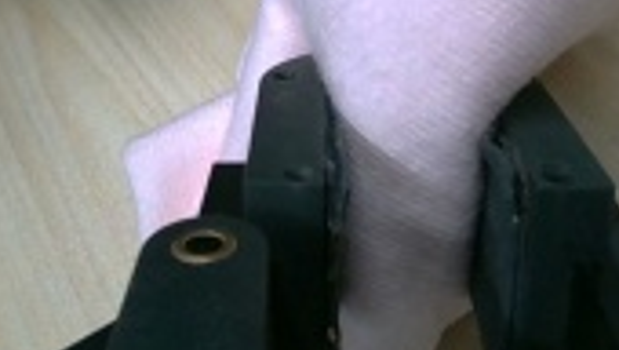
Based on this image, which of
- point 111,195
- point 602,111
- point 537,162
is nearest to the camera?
point 537,162

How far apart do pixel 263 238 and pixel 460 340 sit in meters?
0.055

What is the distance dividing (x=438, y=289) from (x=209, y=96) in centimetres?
7.1

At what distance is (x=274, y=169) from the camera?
0.240 ft

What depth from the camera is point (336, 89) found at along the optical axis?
3.35 inches

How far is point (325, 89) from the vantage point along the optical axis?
88 millimetres

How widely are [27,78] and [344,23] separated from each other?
0.345ft

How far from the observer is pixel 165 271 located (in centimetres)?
6.5

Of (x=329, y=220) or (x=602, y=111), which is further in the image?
(x=602, y=111)

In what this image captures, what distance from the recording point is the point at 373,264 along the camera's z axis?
8.6 cm

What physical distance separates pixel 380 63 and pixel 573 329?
1.23 inches

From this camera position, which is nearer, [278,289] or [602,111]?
[278,289]

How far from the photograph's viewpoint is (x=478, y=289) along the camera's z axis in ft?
0.277

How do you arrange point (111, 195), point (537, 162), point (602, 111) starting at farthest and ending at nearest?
point (111, 195), point (602, 111), point (537, 162)

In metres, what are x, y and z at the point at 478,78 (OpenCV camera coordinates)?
(0.017, -0.010, 0.078)

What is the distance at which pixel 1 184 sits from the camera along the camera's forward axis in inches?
6.34

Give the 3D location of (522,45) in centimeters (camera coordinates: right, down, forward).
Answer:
(2.1, -1.3, 7.7)

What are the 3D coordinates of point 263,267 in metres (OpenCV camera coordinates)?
(-0.004, 0.007, 0.064)

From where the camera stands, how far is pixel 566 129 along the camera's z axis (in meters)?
0.078

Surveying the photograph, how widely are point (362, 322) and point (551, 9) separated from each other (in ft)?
0.130

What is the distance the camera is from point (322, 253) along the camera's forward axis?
72 millimetres
